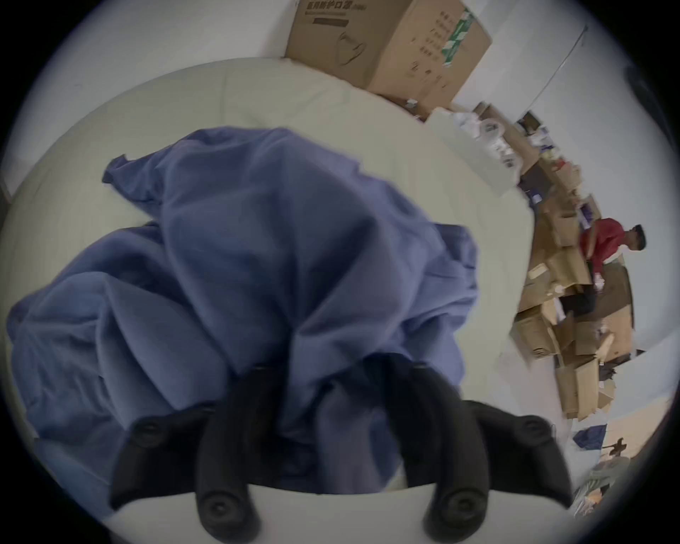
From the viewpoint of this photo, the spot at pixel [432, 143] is 0.341 metres away.
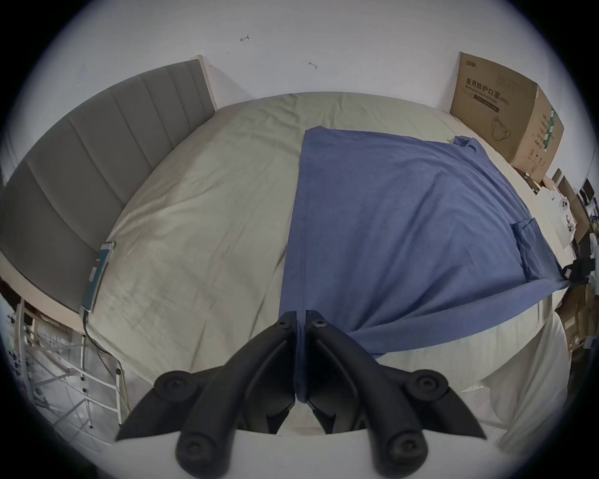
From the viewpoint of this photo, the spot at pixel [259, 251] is 0.209 metres away.
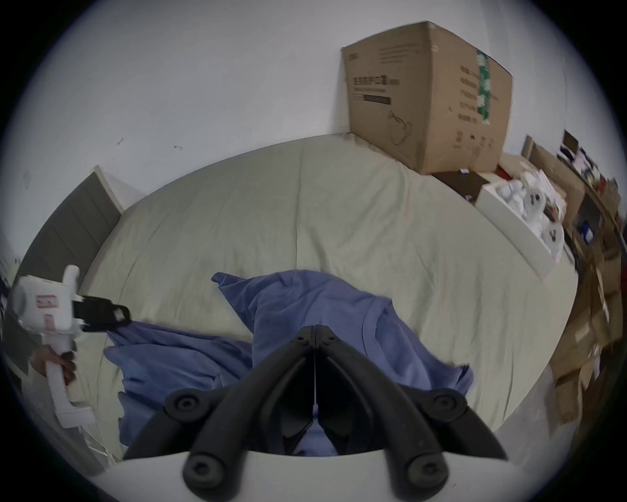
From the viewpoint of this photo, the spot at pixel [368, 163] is 0.546 metres away.
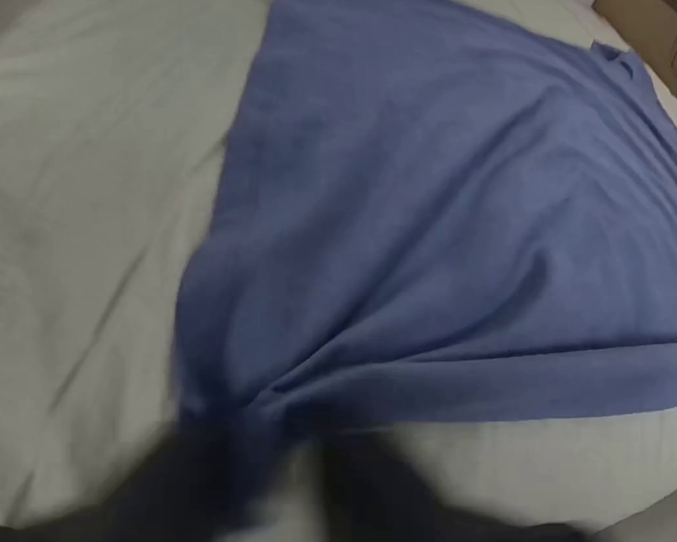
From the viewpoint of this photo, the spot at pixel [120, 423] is 0.107 metres away.
